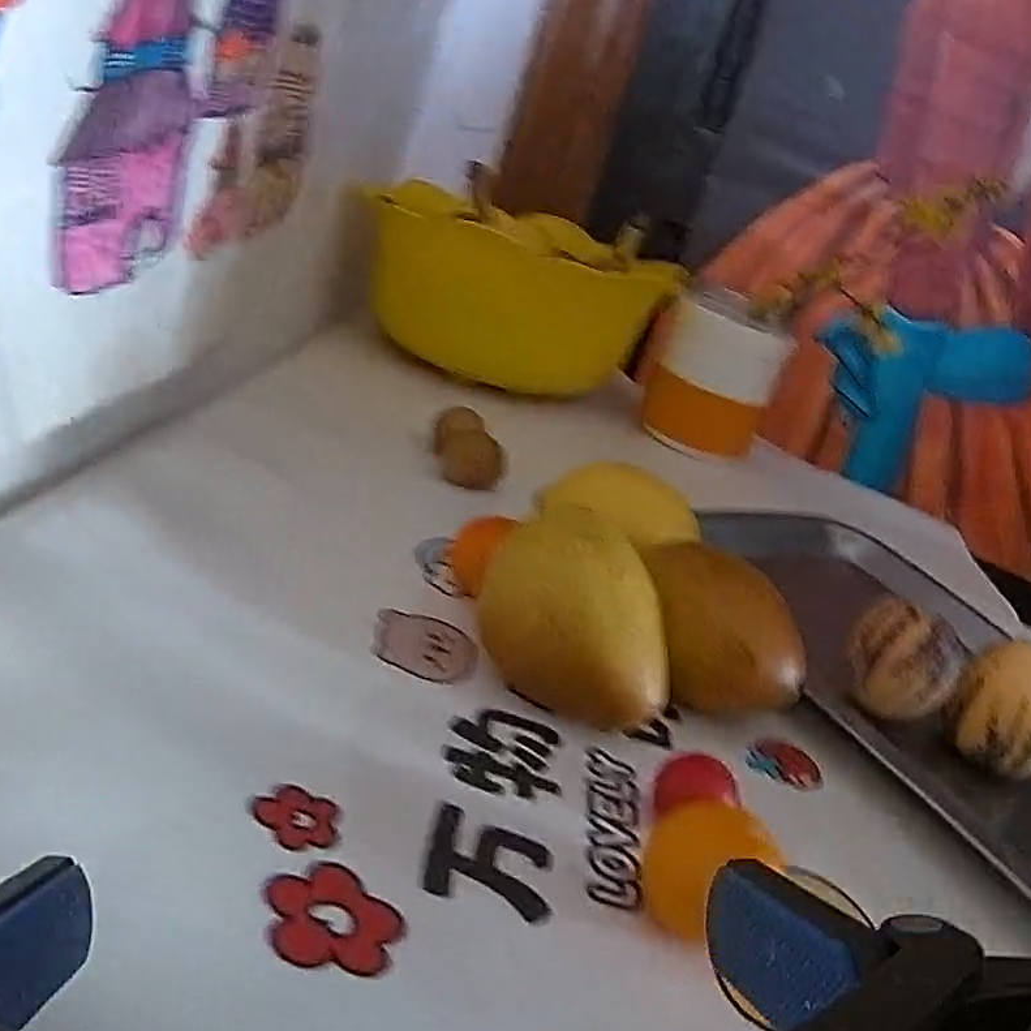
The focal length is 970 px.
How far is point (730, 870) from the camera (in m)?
0.133
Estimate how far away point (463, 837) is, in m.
0.229
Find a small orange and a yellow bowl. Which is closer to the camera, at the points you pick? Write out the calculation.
Small orange: at (699, 837), depth ≈ 20.9 cm
Yellow bowl: at (510, 303), depth ≈ 51.4 cm
Compare the depths: 20.9 < 51.4
Answer: small orange
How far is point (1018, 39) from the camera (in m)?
0.668
